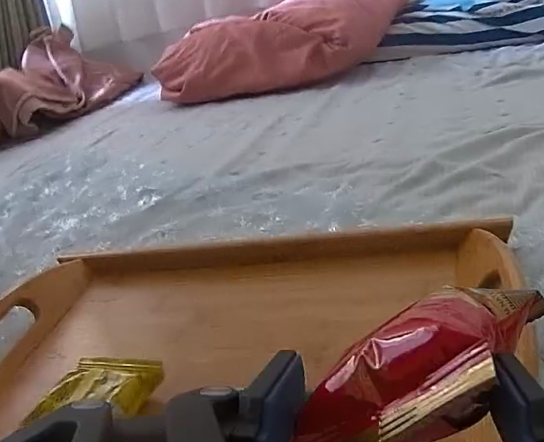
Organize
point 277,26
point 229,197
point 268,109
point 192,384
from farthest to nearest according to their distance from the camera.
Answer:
point 277,26
point 268,109
point 229,197
point 192,384

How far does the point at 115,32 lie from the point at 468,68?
1235 millimetres

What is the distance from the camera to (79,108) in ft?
4.726

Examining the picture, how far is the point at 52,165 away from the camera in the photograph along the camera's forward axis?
3.028ft

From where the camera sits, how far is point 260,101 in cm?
109.4

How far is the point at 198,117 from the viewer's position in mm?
1069

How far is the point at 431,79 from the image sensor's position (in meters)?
0.985

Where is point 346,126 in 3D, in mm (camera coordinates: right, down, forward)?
(102, -131, 811)

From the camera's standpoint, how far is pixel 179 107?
1218 millimetres

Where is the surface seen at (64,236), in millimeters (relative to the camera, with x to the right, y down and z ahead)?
(-228, 16, 620)

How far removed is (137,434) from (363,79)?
3.477 ft

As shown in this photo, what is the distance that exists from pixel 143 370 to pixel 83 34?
1.762m

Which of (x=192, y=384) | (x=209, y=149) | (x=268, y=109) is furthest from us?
(x=268, y=109)

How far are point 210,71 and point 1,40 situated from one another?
95.7cm

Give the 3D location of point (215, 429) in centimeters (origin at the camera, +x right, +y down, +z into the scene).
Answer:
(-0.9, 3.1, 8.5)

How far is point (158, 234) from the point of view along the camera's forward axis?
0.564m

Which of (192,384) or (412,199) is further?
(412,199)

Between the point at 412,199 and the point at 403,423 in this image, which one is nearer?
the point at 403,423

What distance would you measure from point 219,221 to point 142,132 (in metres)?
0.569

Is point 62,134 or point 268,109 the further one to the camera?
point 62,134

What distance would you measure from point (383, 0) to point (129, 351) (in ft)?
3.544

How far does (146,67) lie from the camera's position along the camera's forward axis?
183.9cm

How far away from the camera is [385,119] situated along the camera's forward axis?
80.9 centimetres
